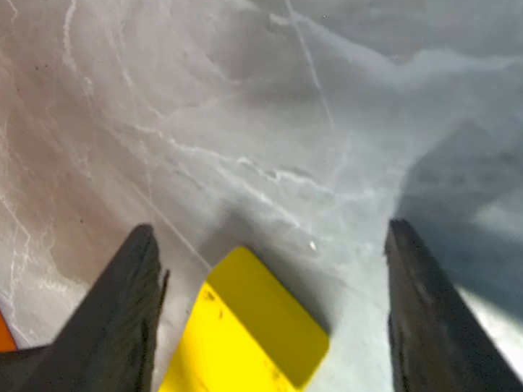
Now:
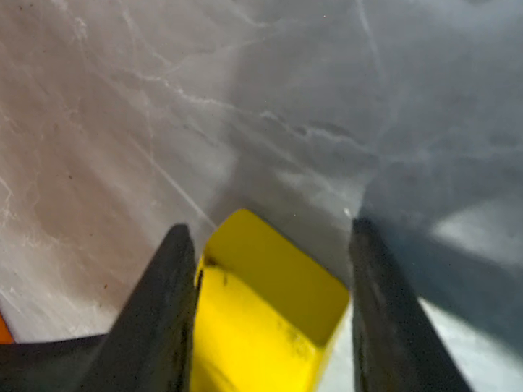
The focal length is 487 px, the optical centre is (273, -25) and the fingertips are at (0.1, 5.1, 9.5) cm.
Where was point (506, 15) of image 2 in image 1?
[422, 73]
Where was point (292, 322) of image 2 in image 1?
[274, 362]
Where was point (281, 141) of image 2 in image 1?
[256, 184]
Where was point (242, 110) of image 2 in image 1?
[223, 156]
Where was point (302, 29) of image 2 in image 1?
[267, 85]
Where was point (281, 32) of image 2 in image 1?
[251, 88]
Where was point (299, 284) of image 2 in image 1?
[280, 318]
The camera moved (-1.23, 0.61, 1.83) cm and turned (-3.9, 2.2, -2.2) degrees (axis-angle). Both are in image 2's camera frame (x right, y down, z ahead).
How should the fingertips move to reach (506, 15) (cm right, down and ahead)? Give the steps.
Same point in image 1: (422, 73)
Lens distortion: small
With the camera's turn undone = (422, 73) rotated by (3.9, -2.2, 2.2) degrees = (397, 43)
Parallax in x = 397 - 506 = -109 px
Pixels from centre = 397 - 273 = 124 px
Depth = (focal length * move right - pixels from centre * move ahead) / parallax = (487 * (-1.23) - 124 * 1.83) / (-109) = (-599.01 - 226.92) / (-109) = -825.93 / (-109) = 7.6 cm
Right of the camera = (x - centre x) * depth / focal length = (506 - 273) * 7.6 / 487 = 3.6 cm
Down from the camera = (y - centre y) * depth / focal length = (15 - (-25)) * 7.6 / 487 = 0.6 cm
Offset = (right, down, depth) - fingertips = (3.6, 0.6, 7.6) - (0.1, 5.1, 9.5) = (3.5, -4.5, -1.9) cm
Would closing now pinch that exact spot? no
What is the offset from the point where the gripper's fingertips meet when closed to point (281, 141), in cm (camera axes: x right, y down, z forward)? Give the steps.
Same point in image 1: (256, 184)
Lens distortion: small
With the camera's turn undone = (256, 184) rotated by (3.9, -2.2, 2.2) degrees = (231, 145)
Parallax in x = 231 - 281 = -50 px
Pixels from centre = 231 - 273 = -42 px
Depth = (focal length * move right - pixels from centre * move ahead) / parallax = (487 * (-1.23) - (-42) * 1.83) / (-50) = (-599.01 - (-76.86)) / (-50) = -522.15 / (-50) = 10.4 cm
Right of the camera ≈ 0.2 cm
Down from the camera ≈ 3.3 cm
Offset = (right, down, depth) - fingertips = (0.2, 3.3, 10.4) - (0.1, 5.1, 9.5) = (0.1, -1.8, 0.9) cm
Would closing now pinch that exact spot? no
